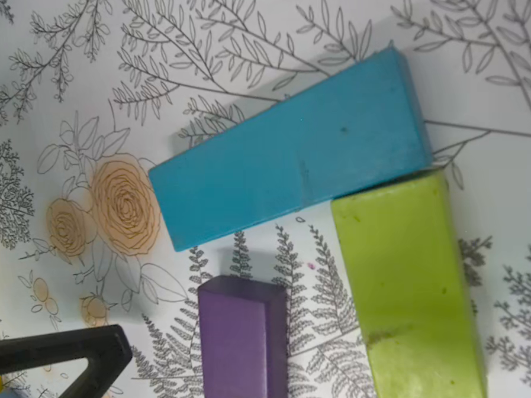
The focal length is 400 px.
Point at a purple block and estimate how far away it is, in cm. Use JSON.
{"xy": [243, 308], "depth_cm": 13.4}
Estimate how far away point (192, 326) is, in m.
0.166
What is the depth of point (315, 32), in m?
0.118
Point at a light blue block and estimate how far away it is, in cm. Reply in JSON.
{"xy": [341, 138], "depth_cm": 10.7}
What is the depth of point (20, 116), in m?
0.186
